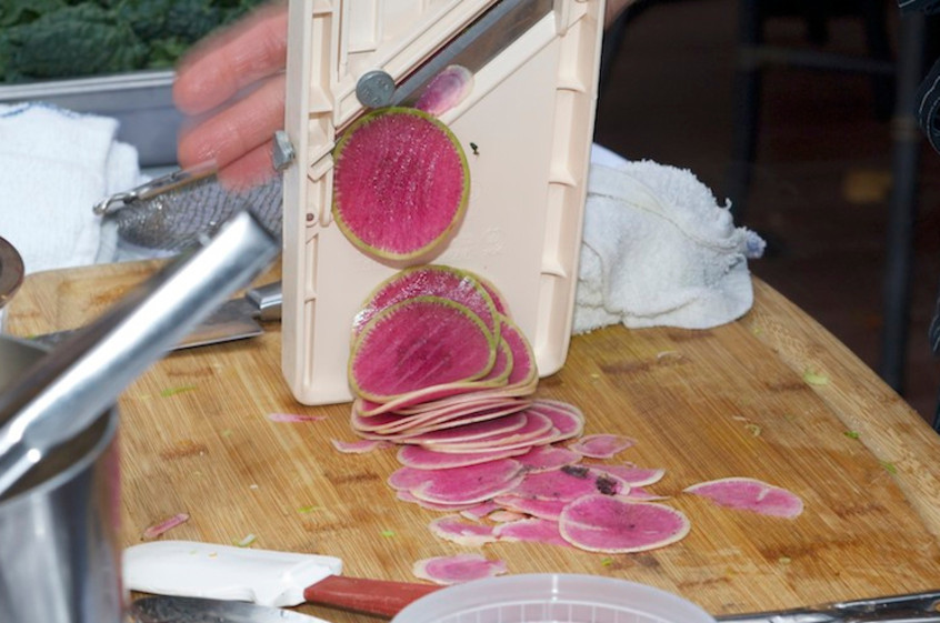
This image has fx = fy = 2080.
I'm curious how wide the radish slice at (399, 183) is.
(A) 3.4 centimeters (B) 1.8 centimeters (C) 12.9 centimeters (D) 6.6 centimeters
D
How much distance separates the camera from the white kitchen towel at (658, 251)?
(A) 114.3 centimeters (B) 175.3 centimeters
A
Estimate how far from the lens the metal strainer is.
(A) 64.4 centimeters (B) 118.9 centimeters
B
